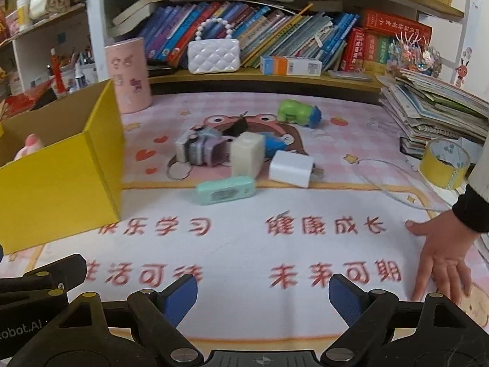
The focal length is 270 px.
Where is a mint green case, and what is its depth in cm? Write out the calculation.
Pixel: (226, 190)
Edge pixels: (195, 194), (256, 185)
Apparent size = √((256 - 195)² + (194 - 185)²) = 62 px
Physical size ≈ 7.0 cm
Depth = focal length · physical size / apparent size = 270 · 7.0 / 62 = 30.5 cm
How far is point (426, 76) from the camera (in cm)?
39.6
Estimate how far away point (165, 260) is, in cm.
24.2
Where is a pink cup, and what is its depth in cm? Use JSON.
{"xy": [128, 75], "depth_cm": 43.6}
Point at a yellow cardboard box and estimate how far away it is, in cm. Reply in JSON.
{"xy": [51, 192], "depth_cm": 20.8}
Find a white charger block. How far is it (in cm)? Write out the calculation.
Pixel: (291, 168)
Edge pixels: (270, 163), (311, 173)
Apparent size = √((311 - 270)² + (173 - 163)²) = 42 px
Physical size ≈ 5.1 cm
Depth = focal length · physical size / apparent size = 270 · 5.1 / 42 = 32.8 cm
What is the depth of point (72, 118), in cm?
33.0
